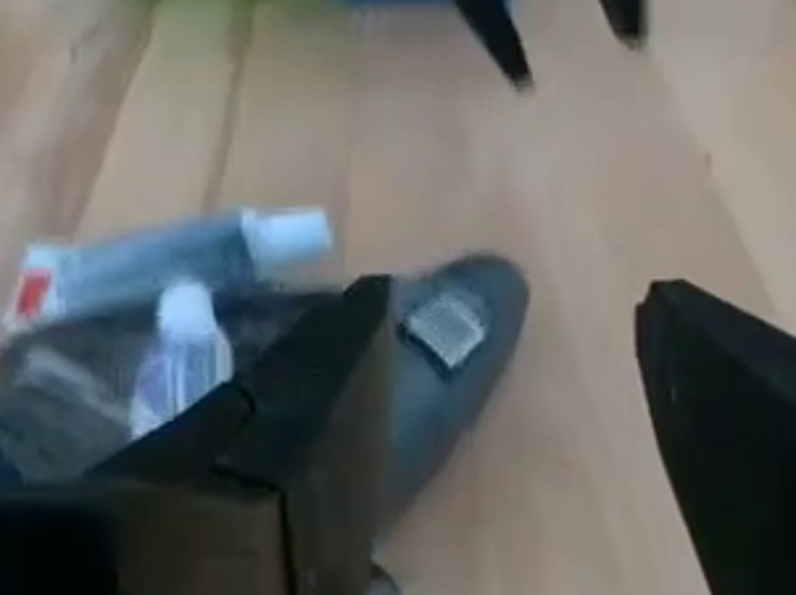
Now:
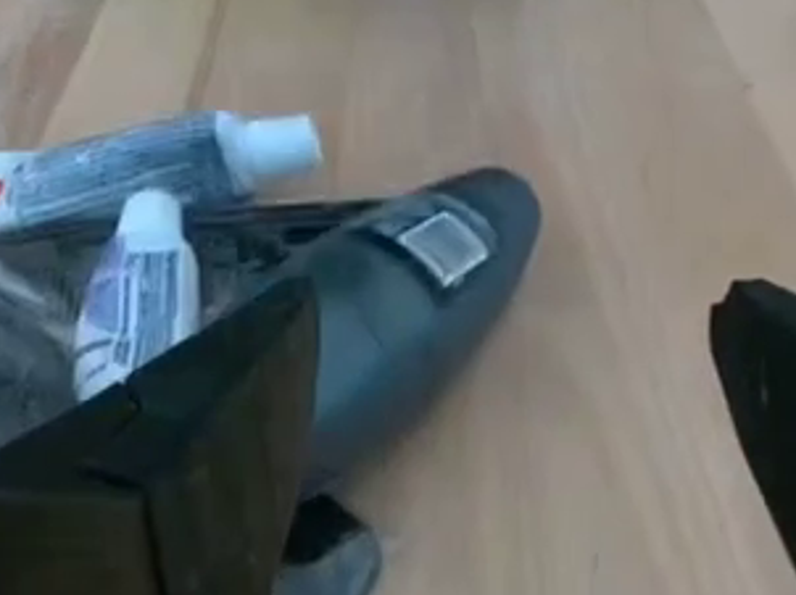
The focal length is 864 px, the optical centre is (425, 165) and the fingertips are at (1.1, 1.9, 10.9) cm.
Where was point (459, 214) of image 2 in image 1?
[459, 297]
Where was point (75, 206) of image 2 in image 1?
[117, 295]
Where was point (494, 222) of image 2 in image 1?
[489, 304]
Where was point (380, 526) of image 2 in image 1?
[401, 574]
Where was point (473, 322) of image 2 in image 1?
[473, 395]
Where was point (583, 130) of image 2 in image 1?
[565, 212]
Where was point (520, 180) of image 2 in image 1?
[510, 264]
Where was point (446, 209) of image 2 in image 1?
[447, 292]
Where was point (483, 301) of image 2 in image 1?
[481, 376]
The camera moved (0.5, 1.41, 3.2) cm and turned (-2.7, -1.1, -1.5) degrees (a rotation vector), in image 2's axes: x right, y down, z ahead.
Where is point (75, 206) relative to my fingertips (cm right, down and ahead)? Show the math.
Match in image 1: (117, 295)
Lens distortion: small
Without the rotation = (117, 295) rotated by (2.7, 1.1, 1.5) degrees = (135, 245)
Shift in x = 135 - 75 = 60 px
Pixels from centre = 135 - 425 = -290 px
Depth = (focal length * move right - pixels from centre * move ahead) / shift = (864 * 0.5 - (-290) * 3.2) / 60 = (432 - (-928)) / 60 = 1360 / 60 = 22.7 cm
Right of the camera = (x - centre x) * depth / focal length = (75 - 425) * 22.7 / 864 = -9.2 cm
Down from the camera = (y - centre y) * depth / focal length = (206 - 165) * 22.7 / 864 = 1.1 cm
From the fingertips = (right, down, depth) - fingertips = (-9.2, 1.1, 22.7) - (1.1, 1.9, 10.9) = (-10.3, -0.8, 11.8) cm
Between the fingers? no
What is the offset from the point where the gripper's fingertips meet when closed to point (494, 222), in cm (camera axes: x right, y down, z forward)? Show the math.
Match in image 1: (489, 304)
Lens distortion: small
Without the rotation = (489, 304) rotated by (2.7, 1.1, 1.5) degrees = (502, 265)
Shift in y = 265 - 222 = 43 px
Pixels from centre = 265 - 165 = 100 px
Depth = (focal length * move down - pixels from centre * move ahead) / shift = (864 * 1.41 - 100 * 3.2) / 43 = (1218.24 - 320) / 43 = 898.24 / 43 = 20.9 cm
Right of the camera = (x - centre x) * depth / focal length = (494 - 425) * 20.9 / 864 = 1.7 cm
Down from the camera = (y - centre y) * depth / focal length = (222 - 165) * 20.9 / 864 = 1.4 cm
From the fingertips = (right, down, depth) - fingertips = (1.7, 1.4, 20.9) - (1.1, 1.9, 10.9) = (0.6, -0.5, 10.0) cm
Between the fingers? no
